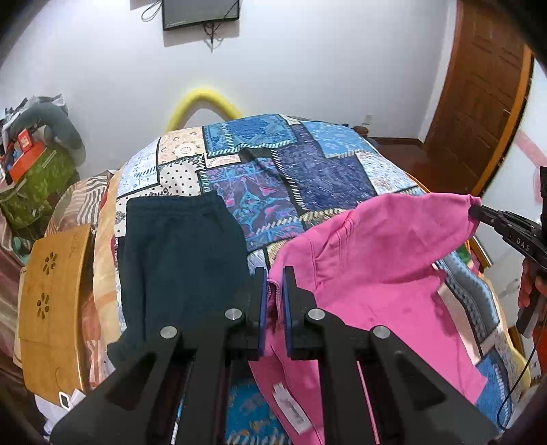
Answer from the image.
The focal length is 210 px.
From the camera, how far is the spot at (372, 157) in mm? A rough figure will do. 495
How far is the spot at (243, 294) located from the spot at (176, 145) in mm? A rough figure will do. 537
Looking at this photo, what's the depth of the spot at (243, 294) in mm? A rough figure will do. 83
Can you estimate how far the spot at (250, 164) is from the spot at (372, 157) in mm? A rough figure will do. 318
